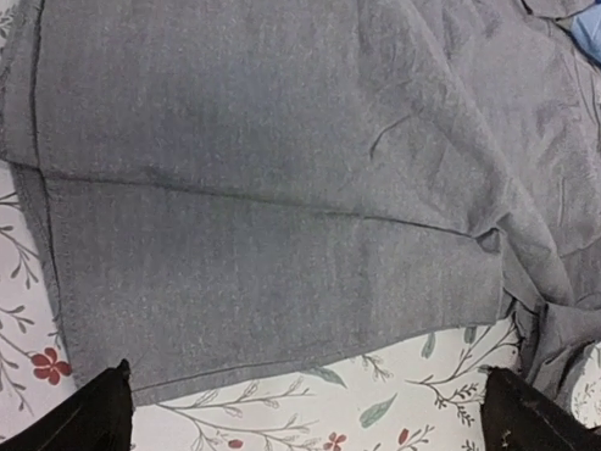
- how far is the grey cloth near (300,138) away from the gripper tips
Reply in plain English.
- Roughly 0.170 meters.
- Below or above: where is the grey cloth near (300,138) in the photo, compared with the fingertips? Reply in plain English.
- The grey cloth near (300,138) appears above the fingertips in the photo.
